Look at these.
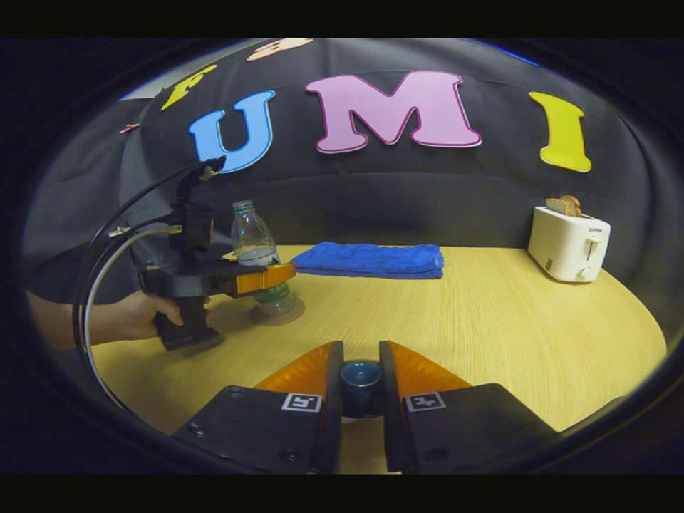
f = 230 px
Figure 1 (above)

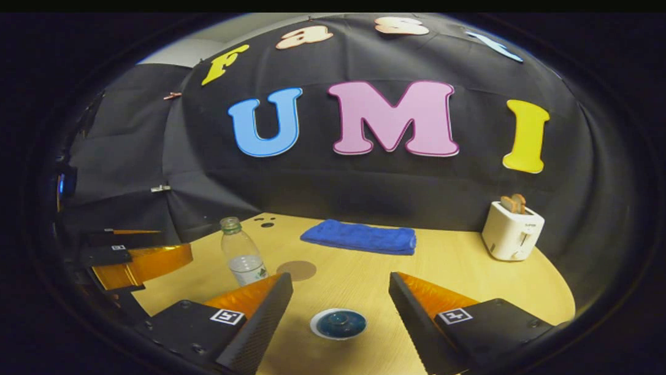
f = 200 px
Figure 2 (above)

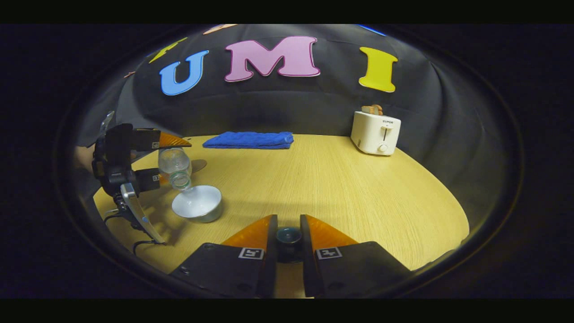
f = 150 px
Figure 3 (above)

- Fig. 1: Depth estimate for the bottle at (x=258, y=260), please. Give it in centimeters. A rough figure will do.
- 31 centimetres
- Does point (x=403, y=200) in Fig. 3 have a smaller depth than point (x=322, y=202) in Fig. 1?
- yes
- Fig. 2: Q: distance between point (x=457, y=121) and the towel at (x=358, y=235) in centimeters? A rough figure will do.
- 52 centimetres
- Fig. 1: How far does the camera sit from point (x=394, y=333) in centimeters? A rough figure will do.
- 31 centimetres
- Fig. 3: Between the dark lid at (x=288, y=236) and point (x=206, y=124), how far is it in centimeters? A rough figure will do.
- 79 centimetres
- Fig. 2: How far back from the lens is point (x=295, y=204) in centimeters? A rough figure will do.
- 80 centimetres
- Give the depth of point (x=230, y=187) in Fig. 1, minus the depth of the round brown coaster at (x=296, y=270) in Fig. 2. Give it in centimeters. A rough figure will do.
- 19 centimetres
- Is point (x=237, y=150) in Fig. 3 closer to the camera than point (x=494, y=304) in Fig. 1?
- no
